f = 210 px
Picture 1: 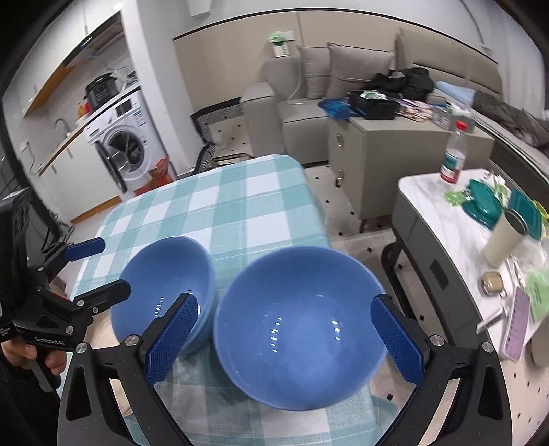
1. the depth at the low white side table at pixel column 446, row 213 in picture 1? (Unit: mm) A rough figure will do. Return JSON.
{"result_mm": 447}
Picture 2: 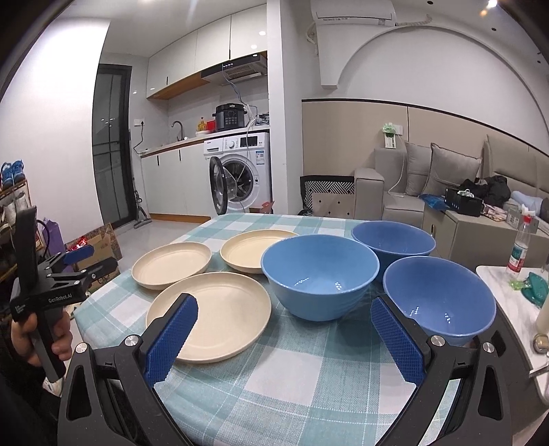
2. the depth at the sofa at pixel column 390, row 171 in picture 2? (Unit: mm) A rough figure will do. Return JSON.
{"result_mm": 1628}
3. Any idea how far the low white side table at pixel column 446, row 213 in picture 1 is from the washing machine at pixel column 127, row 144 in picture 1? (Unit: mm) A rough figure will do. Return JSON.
{"result_mm": 1817}
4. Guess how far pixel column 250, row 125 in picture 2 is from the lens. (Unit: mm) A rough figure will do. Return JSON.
{"result_mm": 1611}
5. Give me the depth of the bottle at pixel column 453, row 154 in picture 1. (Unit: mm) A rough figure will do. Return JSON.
{"result_mm": 415}
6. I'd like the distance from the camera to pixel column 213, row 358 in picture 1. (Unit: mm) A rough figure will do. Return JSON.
{"result_mm": 238}
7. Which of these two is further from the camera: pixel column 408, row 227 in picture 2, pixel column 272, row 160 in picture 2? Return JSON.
{"result": "pixel column 272, row 160 in picture 2"}
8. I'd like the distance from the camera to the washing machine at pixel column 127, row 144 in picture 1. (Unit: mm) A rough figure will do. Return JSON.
{"result_mm": 1095}
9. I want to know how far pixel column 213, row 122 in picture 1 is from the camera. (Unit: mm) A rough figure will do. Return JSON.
{"result_mm": 1629}
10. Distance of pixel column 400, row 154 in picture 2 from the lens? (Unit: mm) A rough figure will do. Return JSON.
{"result_mm": 1559}
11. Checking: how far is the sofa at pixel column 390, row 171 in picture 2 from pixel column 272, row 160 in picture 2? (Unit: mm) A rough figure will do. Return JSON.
{"result_mm": 1024}
